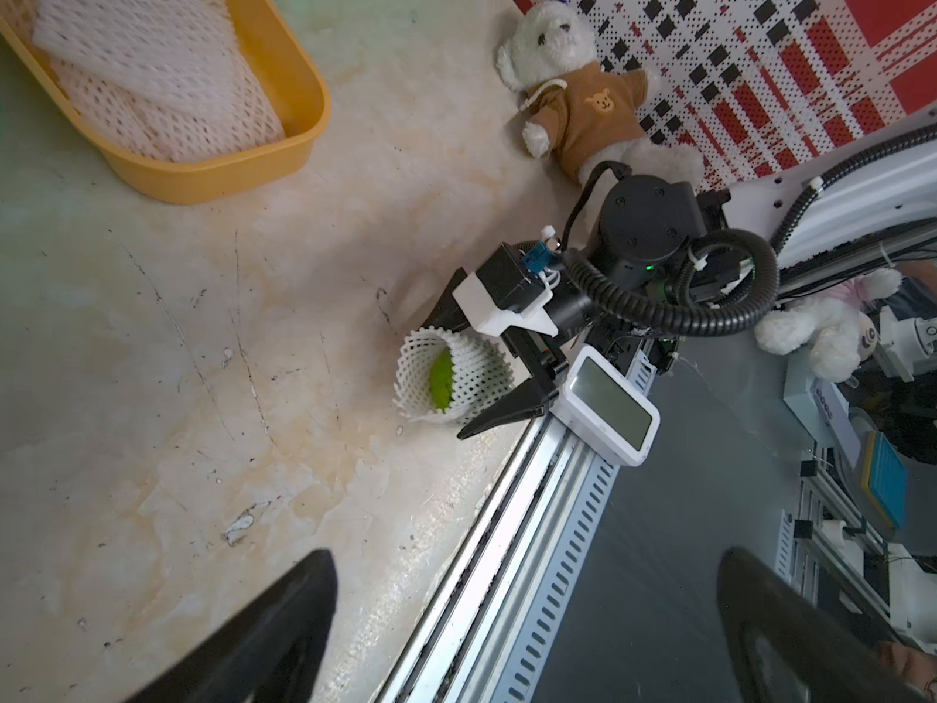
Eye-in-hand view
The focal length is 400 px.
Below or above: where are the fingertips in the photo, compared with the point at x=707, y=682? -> In the photo, the fingertips are above the point at x=707, y=682.
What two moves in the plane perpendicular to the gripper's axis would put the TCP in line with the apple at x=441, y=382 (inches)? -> Move the gripper 2.8 in left and 3.3 in down.
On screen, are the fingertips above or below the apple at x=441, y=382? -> The fingertips appear below the apple at x=441, y=382 in the photo.
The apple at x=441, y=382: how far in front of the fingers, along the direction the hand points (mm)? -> About 217 mm, forward only.
